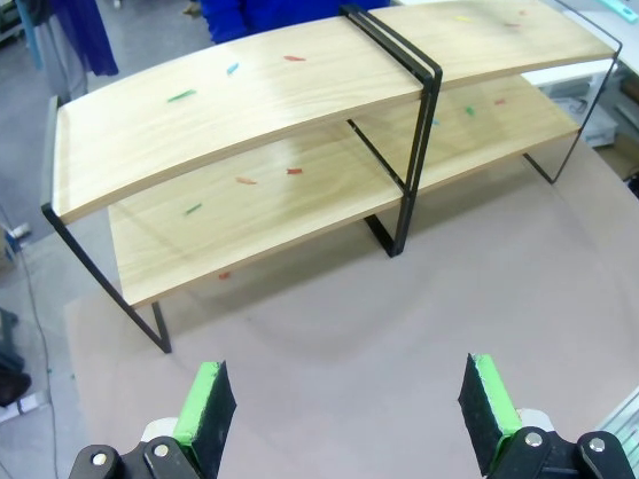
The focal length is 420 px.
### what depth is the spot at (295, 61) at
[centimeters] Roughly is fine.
46

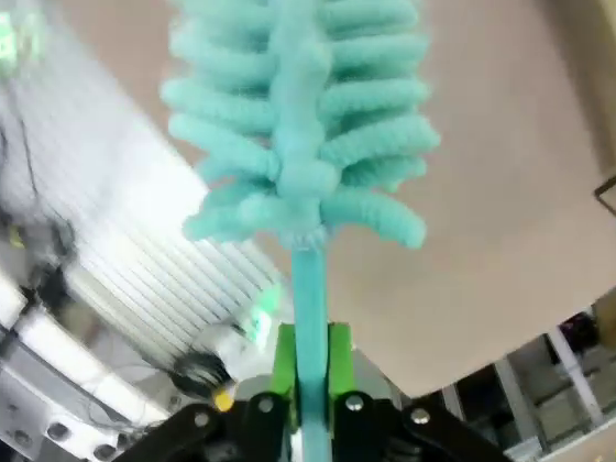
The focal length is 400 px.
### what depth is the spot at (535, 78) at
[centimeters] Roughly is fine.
39

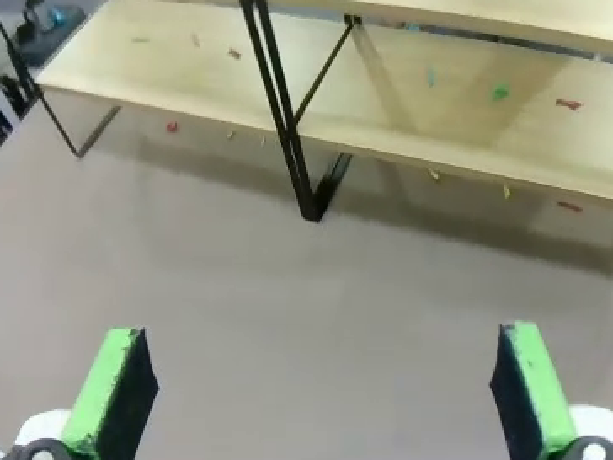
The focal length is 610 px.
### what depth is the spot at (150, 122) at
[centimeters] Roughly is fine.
93

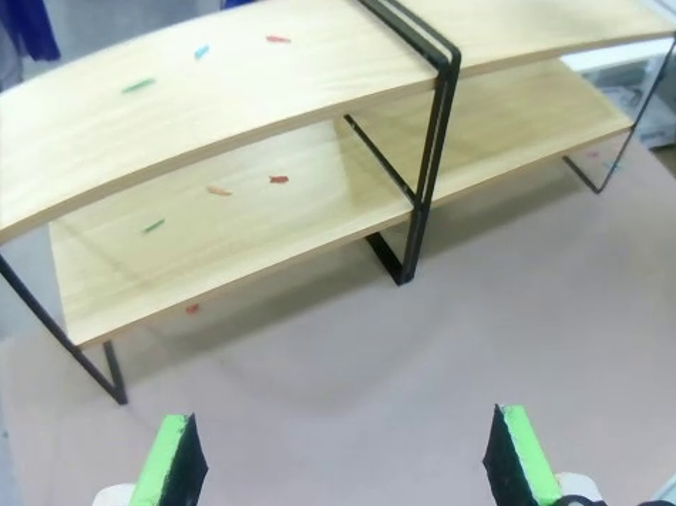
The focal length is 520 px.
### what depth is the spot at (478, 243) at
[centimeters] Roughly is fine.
75

